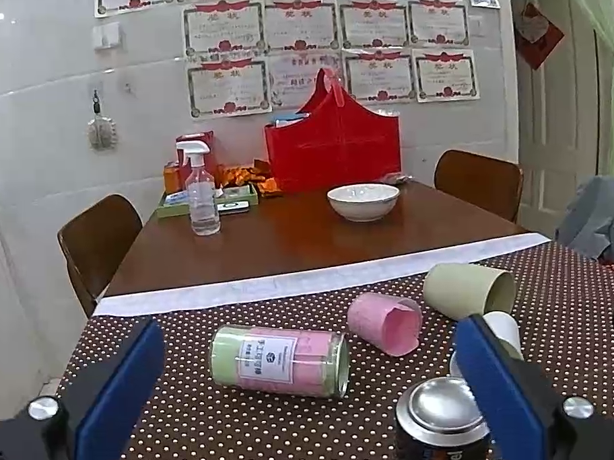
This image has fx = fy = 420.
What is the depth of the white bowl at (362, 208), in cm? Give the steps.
Physical size: about 14.9 cm
Edge pixels: (329, 202), (396, 202)
Size in the image = 396 - 329 = 67 px
Distance = focal length * physical size / size in the image = 420 * 14.9 / 67 = 93.4 cm
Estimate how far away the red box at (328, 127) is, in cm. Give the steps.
Physical size: about 41.8 cm
Edge pixels: (265, 138), (396, 117)
Size in the image = sqrt((396 - 265)^2 + (138 - 117)^2) = 133 px
Distance = focal length * physical size / size in the image = 420 * 41.8 / 133 = 132.0 cm
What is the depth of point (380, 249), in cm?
76.5
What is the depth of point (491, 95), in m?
1.553
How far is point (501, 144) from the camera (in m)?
1.618
